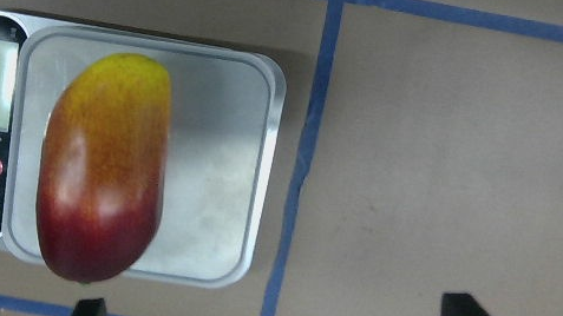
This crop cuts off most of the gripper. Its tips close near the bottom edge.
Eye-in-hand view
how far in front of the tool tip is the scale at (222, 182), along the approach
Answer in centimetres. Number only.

18.6

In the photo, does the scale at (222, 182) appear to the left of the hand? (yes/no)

yes

